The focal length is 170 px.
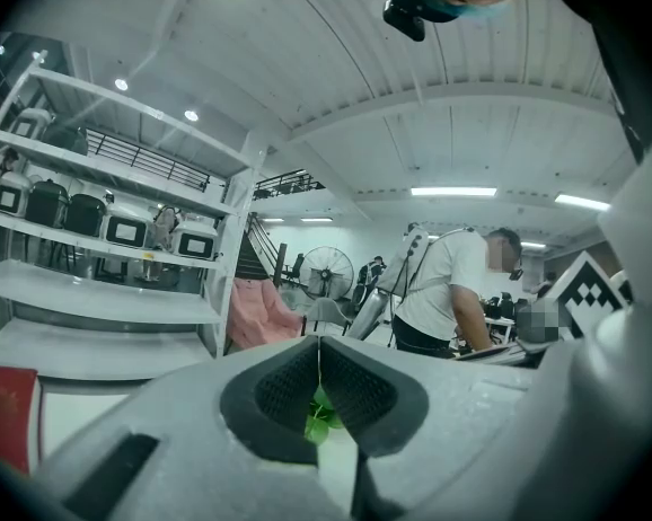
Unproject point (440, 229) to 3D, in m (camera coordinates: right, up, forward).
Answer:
(3.361, 0.885, 4.450)

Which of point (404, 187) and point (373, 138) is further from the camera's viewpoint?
point (404, 187)

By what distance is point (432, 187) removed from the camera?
6.821 ft

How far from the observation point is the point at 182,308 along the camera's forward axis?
3.512ft

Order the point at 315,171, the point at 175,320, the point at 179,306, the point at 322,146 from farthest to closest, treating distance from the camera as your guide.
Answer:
the point at 315,171 → the point at 322,146 → the point at 179,306 → the point at 175,320

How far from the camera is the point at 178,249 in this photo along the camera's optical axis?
2.963 feet

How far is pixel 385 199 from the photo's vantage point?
131.31 inches

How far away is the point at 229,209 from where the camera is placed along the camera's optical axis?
1124 millimetres

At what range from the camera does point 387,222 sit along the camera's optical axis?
14.910ft

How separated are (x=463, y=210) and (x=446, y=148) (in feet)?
7.316

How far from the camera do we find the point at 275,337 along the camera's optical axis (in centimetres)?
147.0

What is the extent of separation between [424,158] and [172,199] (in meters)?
3.010

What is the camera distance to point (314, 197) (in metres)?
4.393

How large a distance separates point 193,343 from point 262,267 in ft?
12.326

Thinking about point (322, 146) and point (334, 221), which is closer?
point (322, 146)

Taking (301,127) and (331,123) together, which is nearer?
(331,123)

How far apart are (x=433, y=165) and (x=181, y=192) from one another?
300.7 cm

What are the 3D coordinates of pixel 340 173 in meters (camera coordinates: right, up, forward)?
(0.274, 1.639, 2.968)

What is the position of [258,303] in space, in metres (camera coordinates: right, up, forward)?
(-0.752, -0.495, 1.812)

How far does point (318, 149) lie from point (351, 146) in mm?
526

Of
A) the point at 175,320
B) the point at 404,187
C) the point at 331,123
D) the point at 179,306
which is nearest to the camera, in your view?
the point at 175,320

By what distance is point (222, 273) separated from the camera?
4.848ft

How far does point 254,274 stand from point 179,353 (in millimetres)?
3469
